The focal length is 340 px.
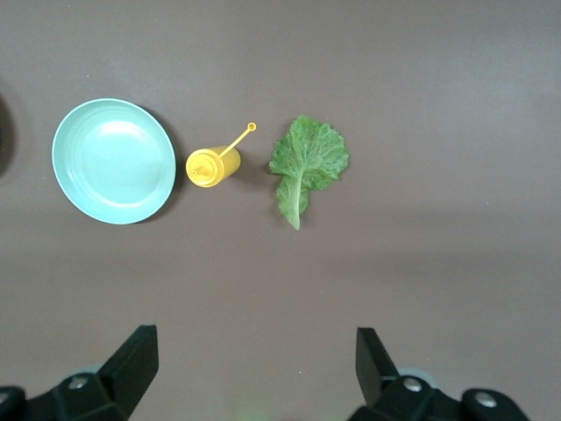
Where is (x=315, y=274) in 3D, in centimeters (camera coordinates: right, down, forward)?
(5.7, 10.9, 59.4)

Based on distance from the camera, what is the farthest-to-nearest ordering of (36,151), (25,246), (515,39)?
1. (25,246)
2. (36,151)
3. (515,39)

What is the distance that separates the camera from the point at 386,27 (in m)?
0.502

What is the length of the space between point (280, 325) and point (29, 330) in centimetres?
47.5

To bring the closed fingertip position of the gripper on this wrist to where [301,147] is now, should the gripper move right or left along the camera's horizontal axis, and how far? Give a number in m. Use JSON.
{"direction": "right", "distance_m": 0.039}

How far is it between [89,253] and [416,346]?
614 millimetres

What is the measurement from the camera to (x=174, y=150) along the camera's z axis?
1.813 ft

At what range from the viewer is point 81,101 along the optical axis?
53.9 cm

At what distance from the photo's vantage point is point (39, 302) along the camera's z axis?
0.622m

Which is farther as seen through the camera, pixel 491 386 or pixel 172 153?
pixel 491 386

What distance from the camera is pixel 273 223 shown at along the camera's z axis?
0.576m

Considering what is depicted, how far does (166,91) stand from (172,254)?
27.2cm

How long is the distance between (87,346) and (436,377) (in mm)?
666

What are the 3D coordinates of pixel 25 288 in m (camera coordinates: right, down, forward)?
(-0.472, 0.142, 0.617)

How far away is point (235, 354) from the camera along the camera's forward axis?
635 mm

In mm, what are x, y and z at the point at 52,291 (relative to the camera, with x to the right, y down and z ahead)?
(-423, 146, 617)

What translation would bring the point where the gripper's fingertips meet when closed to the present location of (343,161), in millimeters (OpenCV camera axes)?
(107, -140, 378)

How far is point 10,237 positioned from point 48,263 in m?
0.078

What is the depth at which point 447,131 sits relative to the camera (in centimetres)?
53.4

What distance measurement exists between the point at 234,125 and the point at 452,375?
0.604 metres

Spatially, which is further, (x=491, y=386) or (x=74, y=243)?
(x=491, y=386)

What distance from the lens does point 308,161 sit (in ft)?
1.744

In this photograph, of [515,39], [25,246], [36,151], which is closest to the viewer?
[515,39]

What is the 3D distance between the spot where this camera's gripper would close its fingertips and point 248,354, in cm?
51.7

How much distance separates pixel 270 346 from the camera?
0.629 meters

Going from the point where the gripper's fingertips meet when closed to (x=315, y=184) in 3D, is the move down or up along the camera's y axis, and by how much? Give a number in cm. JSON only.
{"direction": "up", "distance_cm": 10.4}

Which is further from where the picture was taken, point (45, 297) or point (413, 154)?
point (45, 297)
